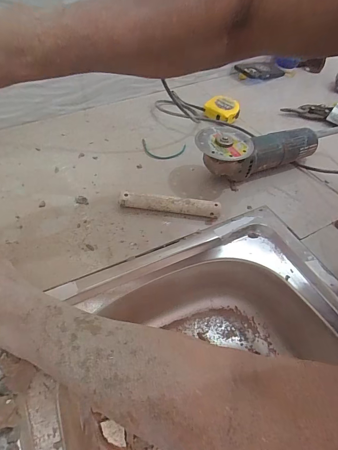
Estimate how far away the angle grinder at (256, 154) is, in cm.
54.3
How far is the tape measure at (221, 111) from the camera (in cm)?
67.0
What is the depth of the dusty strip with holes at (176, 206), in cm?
46.5
